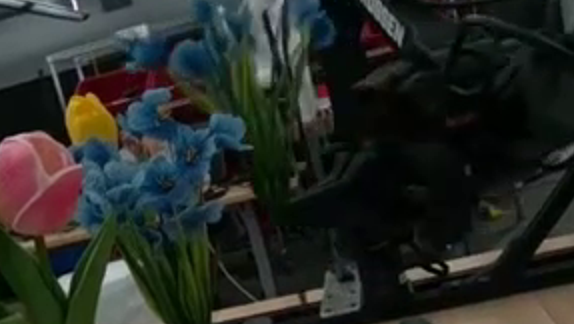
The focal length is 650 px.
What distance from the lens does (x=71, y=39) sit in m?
5.267

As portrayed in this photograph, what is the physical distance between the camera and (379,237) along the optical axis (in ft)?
1.525

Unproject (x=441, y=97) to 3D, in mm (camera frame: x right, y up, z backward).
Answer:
(107, 44, -460)

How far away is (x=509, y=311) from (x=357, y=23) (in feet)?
1.186

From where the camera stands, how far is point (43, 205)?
246 millimetres

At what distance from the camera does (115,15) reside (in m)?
5.295

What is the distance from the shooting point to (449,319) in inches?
29.09

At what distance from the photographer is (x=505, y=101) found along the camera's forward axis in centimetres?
44.0

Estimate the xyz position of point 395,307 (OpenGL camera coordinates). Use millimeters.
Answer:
(133, -179, -785)

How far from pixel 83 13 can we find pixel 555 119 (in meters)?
5.316

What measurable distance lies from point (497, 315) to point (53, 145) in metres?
0.600

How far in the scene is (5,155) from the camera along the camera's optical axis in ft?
0.806

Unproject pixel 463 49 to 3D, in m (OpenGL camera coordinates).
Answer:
(0.127, 0.081, -0.480)

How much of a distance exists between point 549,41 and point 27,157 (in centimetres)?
34.6

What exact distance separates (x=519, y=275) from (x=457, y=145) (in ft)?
1.240

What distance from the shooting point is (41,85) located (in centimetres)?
510.7

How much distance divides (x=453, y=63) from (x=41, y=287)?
32.3cm

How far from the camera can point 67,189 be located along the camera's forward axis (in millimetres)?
248
